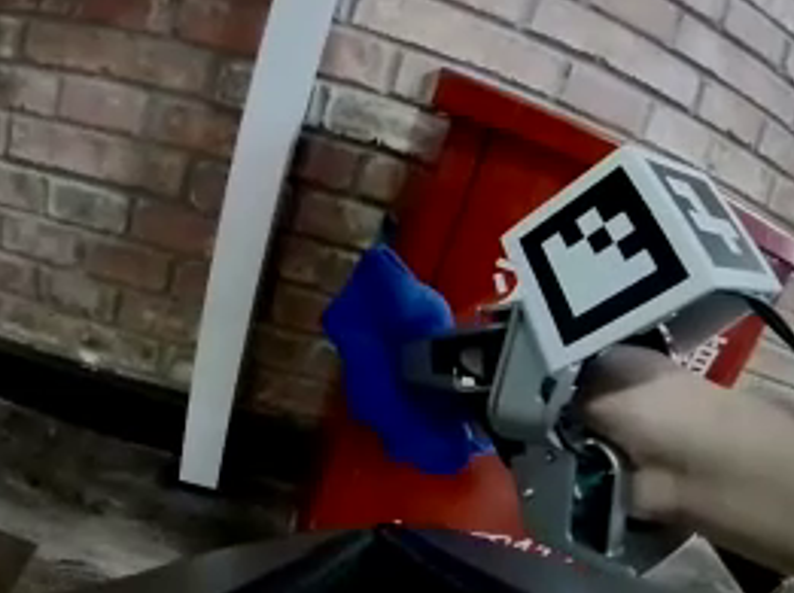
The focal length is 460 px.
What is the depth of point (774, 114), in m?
0.490
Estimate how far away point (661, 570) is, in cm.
65.4
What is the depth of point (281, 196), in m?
0.495
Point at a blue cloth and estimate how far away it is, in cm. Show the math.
Position in the image: (381, 311)
Endpoints: (365, 256), (438, 472)
Apparent span = √((438 − 365)² + (472 − 256)²) = 228 px
True span ≈ 14.2 cm
Depth = focal length × true span / apparent span = 460 × 14.2 / 228 = 28.6 cm
